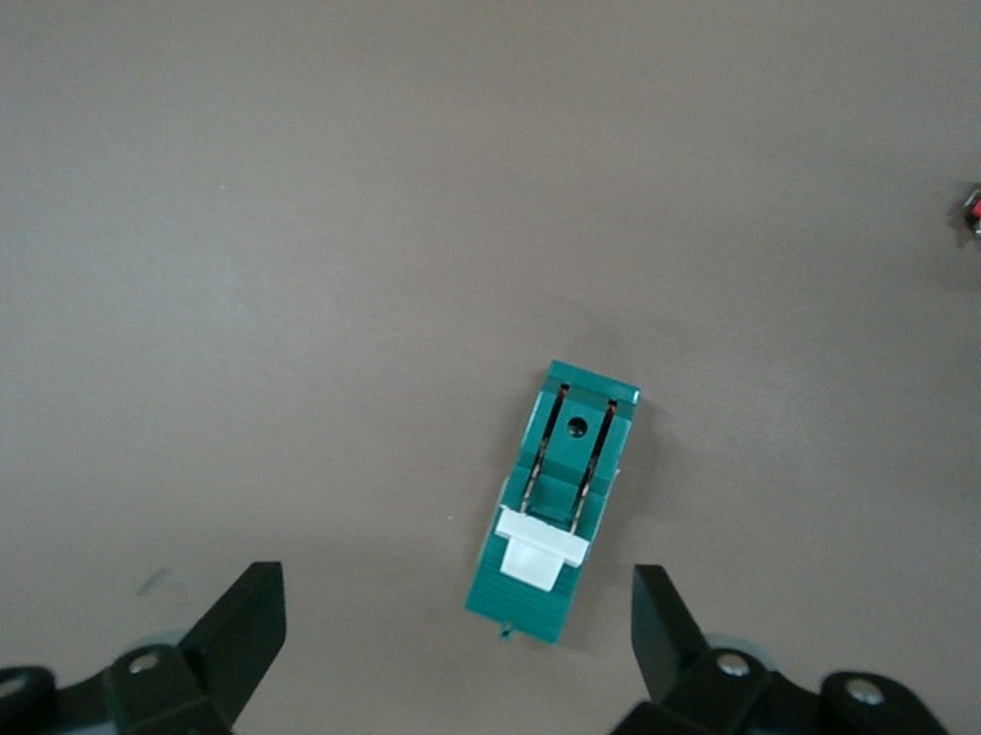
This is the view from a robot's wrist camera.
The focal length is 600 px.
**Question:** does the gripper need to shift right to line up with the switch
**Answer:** yes

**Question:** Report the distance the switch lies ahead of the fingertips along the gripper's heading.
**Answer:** about 0.088 m

